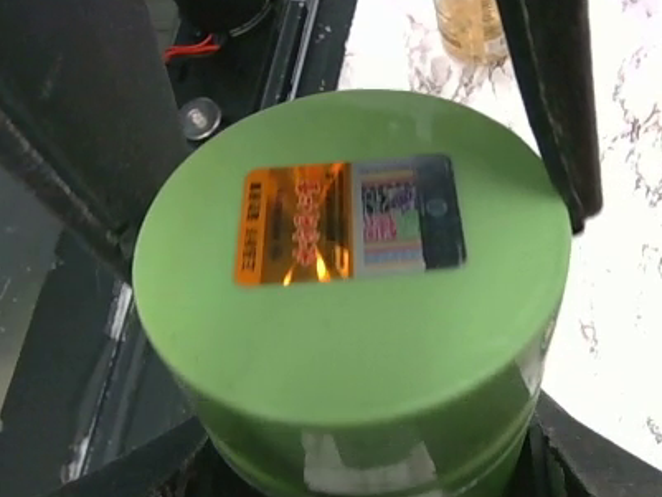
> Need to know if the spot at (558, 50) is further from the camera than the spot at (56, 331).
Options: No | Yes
No
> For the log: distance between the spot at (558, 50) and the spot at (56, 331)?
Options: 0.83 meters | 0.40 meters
0.40 meters
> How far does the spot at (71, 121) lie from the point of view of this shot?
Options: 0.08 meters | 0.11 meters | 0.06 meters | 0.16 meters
0.08 meters
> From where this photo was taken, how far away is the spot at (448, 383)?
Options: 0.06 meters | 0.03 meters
0.06 meters
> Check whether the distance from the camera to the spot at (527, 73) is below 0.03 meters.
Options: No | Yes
No
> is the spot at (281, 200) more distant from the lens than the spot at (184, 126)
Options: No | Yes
No
